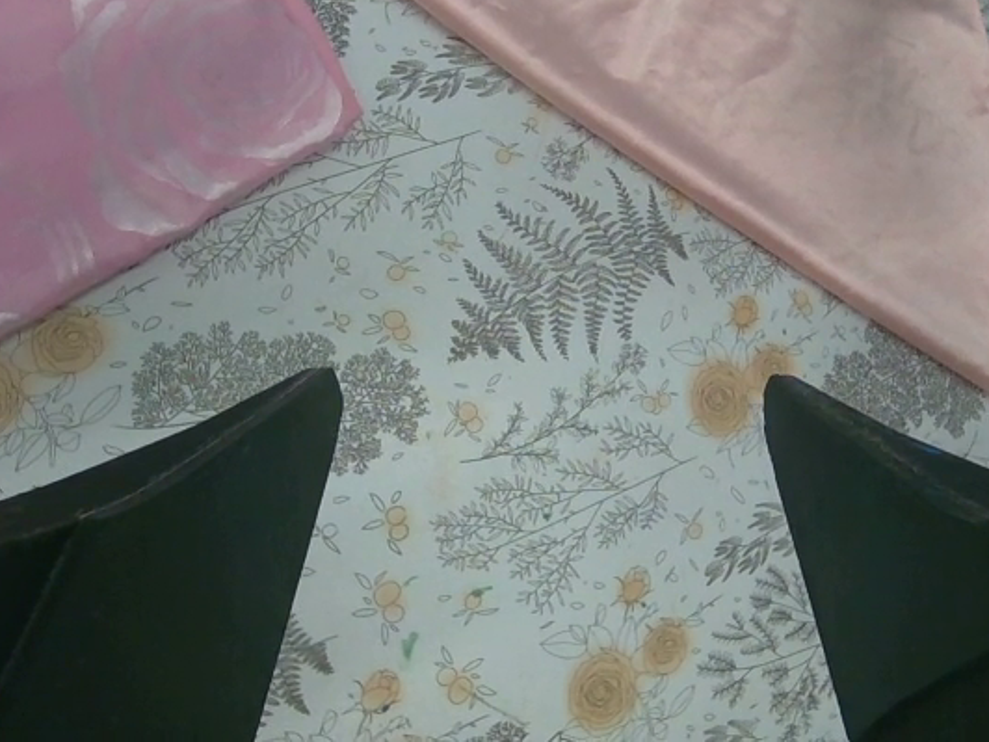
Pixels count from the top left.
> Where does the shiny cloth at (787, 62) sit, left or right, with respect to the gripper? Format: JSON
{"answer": "right"}
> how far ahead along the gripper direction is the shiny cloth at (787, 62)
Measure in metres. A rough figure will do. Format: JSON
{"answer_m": 0.35}
